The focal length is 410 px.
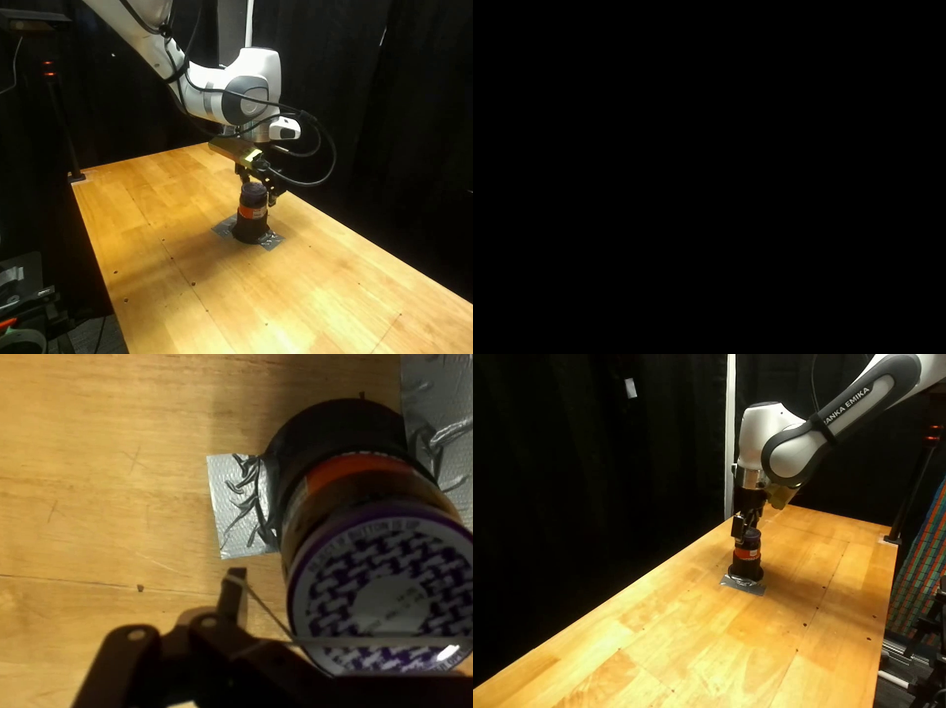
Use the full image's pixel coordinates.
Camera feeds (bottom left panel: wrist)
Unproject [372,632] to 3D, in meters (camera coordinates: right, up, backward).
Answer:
(0.046, -0.034, -0.131)

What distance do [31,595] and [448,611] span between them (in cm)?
28.7

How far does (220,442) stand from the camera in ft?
0.817

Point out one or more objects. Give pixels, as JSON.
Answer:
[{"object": "thin pale rubber band", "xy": [388, 642]}]

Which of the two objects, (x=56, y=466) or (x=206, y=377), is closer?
(x=206, y=377)

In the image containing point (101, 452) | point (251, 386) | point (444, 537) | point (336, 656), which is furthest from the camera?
point (101, 452)

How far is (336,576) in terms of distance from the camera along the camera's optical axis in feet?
0.411

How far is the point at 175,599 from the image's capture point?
0.300 m

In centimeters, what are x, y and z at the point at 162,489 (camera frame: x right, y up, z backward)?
(-4.7, 2.7, -26.6)

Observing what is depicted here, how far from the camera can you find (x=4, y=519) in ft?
0.951

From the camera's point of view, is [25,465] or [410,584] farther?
[25,465]

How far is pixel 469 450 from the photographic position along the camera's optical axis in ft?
0.754

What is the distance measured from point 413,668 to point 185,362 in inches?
7.71

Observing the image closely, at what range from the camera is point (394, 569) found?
0.398 feet

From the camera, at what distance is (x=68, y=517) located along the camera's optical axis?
28.3 centimetres

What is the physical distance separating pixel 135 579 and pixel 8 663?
0.448 ft

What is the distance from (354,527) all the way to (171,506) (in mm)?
171

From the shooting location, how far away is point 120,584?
0.985ft
